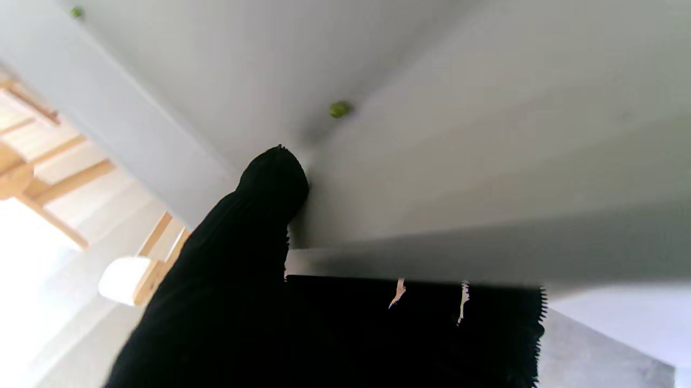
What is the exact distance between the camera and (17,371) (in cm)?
22.9

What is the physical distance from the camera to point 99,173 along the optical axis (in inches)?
13.79

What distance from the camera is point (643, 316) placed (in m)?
0.10

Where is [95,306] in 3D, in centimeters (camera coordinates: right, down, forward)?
(-22.9, 10.3, 27.5)

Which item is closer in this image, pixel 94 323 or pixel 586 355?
pixel 586 355

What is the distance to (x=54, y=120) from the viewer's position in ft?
1.20

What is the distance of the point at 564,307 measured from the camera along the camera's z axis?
0.12 metres

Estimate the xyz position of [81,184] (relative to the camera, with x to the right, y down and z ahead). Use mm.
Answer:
(-294, -15, 334)

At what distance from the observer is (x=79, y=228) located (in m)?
0.31

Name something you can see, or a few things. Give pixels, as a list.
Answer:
- stray bean (339, 109)

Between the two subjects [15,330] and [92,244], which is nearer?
[15,330]

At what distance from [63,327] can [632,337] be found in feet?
1.28

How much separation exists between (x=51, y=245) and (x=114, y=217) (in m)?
0.06

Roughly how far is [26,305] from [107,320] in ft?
0.21

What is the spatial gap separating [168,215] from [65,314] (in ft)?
0.43

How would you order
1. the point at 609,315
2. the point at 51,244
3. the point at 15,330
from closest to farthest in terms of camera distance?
the point at 609,315 < the point at 15,330 < the point at 51,244

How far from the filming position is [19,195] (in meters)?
0.30

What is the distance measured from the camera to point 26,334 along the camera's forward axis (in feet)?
0.80
